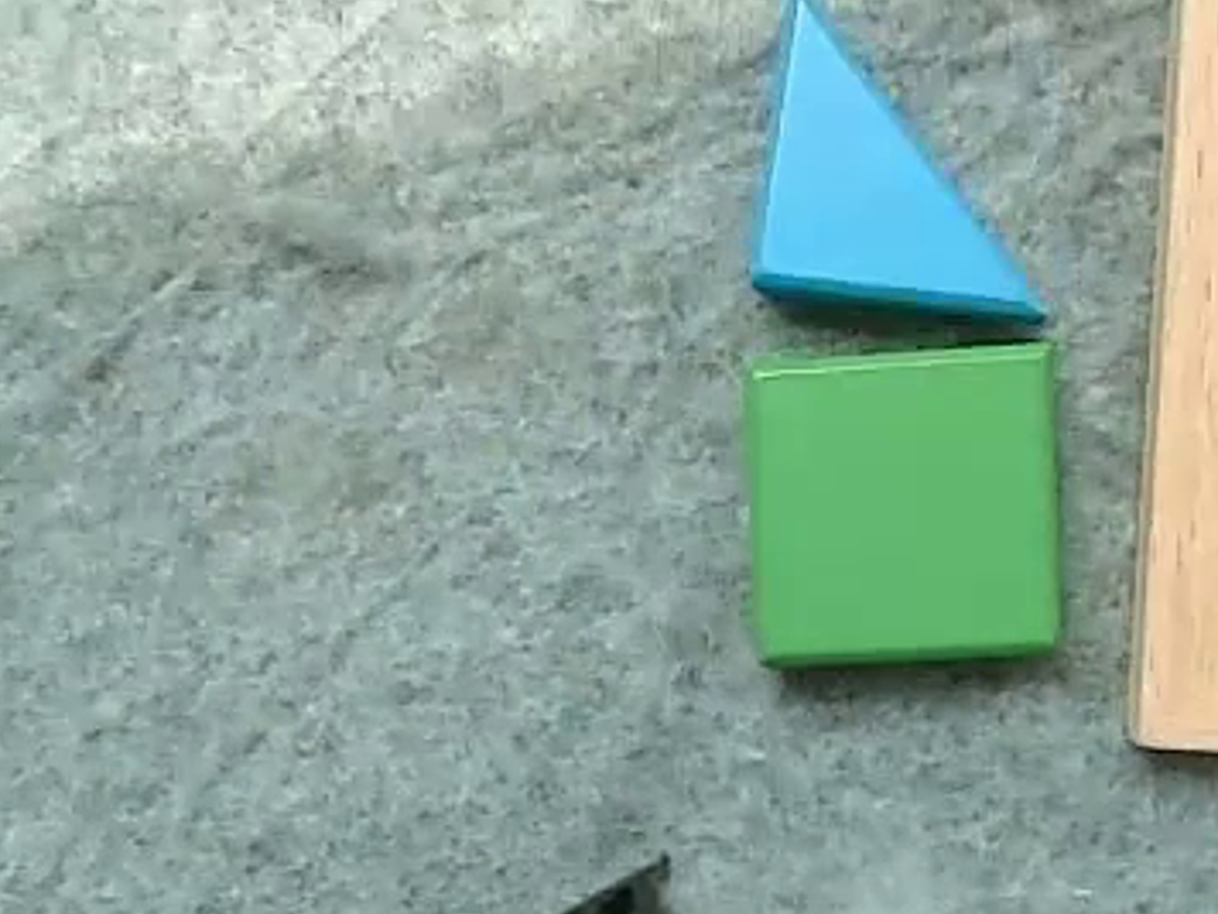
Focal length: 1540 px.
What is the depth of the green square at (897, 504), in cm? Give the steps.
Physical size: about 3.5 cm
Endpoints: (749, 511), (1057, 498)
Size in pixels = sqrt((1057 - 749)^2 + (511 - 498)^2) = 308 px
Distance = focal length * physical size / size in pixels = 1540 * 3.5 / 308 = 17.5 cm
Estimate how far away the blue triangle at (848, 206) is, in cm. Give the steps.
Physical size: about 2.3 cm
Endpoints: (754, 280), (922, 150)
Size in pixels = sqrt((922 - 754)^2 + (280 - 150)^2) = 212 px
Distance = focal length * physical size / size in pixels = 1540 * 2.3 / 212 = 16.7 cm
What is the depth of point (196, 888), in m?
0.197
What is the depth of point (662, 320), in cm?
18.7
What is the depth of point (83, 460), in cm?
19.7
